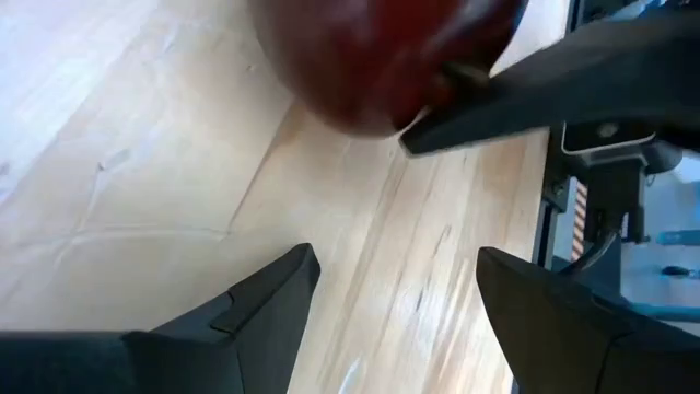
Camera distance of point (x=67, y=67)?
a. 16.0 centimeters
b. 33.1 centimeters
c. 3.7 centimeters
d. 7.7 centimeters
d
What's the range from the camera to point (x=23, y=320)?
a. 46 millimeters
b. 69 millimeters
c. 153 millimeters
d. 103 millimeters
b
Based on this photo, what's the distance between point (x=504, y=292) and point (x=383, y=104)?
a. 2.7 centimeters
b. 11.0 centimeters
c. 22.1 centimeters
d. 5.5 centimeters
d
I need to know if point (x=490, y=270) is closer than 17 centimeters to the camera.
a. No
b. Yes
b
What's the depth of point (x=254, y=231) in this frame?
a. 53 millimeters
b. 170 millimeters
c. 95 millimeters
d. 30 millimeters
c
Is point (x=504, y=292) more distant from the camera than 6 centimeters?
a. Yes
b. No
a
